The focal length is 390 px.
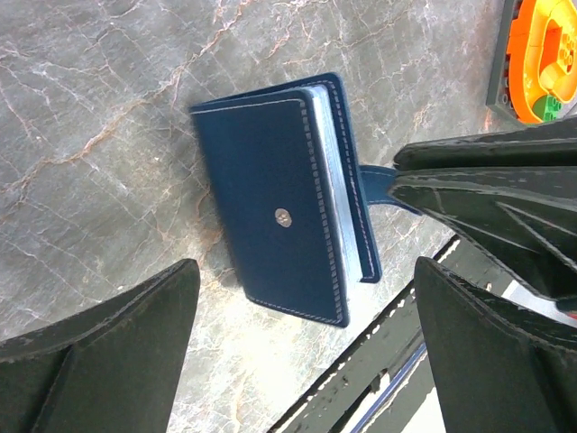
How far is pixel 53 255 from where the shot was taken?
169 millimetres

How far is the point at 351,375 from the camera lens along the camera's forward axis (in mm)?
294

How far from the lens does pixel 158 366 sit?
11.0 cm

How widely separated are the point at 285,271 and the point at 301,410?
134 mm

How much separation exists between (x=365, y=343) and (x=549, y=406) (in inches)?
9.67

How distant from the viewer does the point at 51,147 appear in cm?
16.3

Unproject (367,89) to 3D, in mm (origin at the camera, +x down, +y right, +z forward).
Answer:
(-87, 54, 264)

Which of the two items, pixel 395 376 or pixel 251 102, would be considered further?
pixel 395 376

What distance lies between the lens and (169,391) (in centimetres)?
12.0

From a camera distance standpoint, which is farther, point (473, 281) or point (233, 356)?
point (473, 281)

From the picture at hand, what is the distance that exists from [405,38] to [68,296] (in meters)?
0.266

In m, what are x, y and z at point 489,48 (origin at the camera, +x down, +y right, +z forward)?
(-0.155, 0.185, 0.348)

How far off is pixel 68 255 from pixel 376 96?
209 millimetres

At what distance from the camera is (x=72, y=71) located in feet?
0.536

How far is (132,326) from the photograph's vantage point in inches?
3.73

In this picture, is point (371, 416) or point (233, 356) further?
point (371, 416)

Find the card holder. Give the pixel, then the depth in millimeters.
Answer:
(283, 198), 171 millimeters

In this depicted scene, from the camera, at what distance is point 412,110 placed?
0.295 metres
